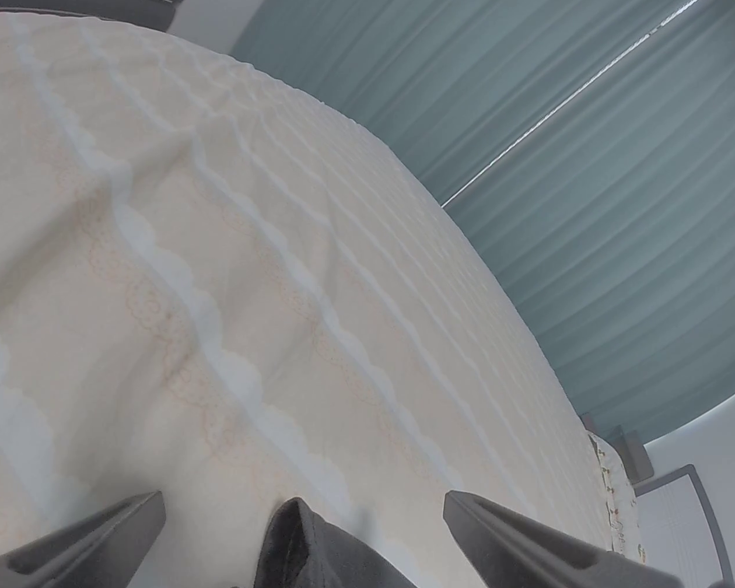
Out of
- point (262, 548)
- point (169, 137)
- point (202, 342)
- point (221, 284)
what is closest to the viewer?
point (262, 548)

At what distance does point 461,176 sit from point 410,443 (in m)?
1.518

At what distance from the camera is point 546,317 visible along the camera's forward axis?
1.470m

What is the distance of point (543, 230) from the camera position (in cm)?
140.0

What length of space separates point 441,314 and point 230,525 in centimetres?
29.7

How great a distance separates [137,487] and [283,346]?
0.087m

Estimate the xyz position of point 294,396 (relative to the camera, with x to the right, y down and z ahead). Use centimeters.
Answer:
(-3.1, 4.4, 12.3)

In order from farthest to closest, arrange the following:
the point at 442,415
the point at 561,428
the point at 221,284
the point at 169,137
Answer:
the point at 561,428
the point at 442,415
the point at 169,137
the point at 221,284

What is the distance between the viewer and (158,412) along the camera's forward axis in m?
0.076

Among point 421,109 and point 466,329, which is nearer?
point 466,329

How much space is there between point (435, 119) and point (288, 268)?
5.158 ft

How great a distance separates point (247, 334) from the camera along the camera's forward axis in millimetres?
125

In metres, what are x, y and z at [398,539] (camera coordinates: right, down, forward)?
(0.020, 0.114, 0.116)

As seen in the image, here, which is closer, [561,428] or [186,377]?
[186,377]

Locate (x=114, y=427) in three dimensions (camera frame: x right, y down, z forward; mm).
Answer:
(-74, 37, 63)

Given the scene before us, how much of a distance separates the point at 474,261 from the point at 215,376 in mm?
867

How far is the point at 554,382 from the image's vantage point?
0.908 meters

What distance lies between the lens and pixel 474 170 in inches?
56.68

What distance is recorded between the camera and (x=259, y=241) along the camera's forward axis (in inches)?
6.72

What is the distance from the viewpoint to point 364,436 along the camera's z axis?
0.141m

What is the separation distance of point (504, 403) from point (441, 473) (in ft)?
0.693

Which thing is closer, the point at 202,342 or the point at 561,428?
the point at 202,342

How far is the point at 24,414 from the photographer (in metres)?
0.044
